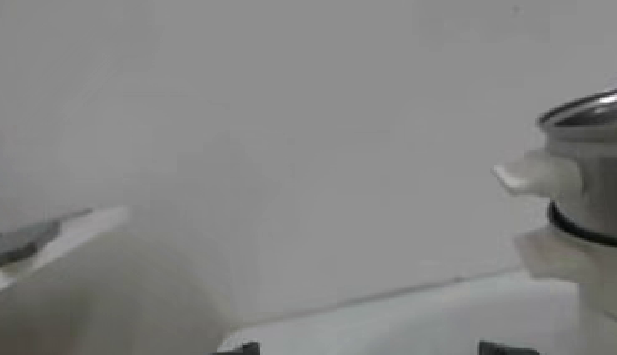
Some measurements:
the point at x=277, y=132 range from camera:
72.5 centimeters.
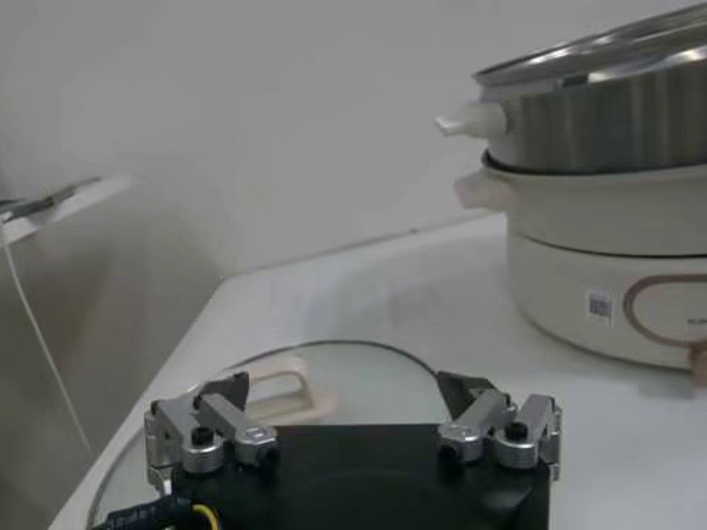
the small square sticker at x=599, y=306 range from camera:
34.5 centimeters.
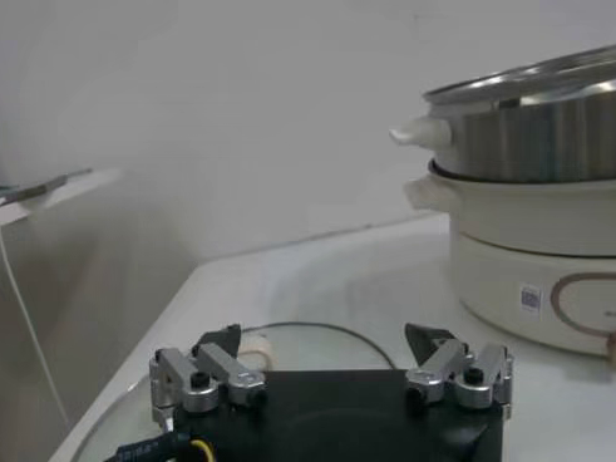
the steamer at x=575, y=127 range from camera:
26.8 centimeters.
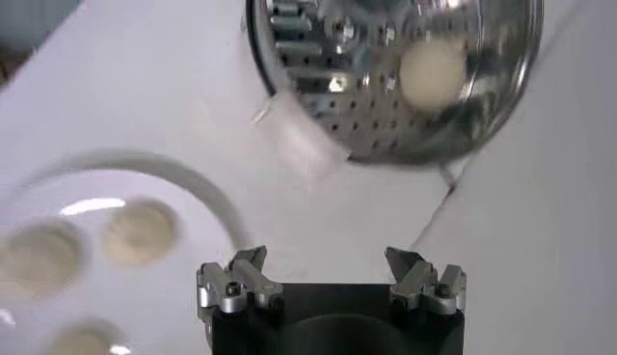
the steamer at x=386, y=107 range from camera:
35.5 centimeters.
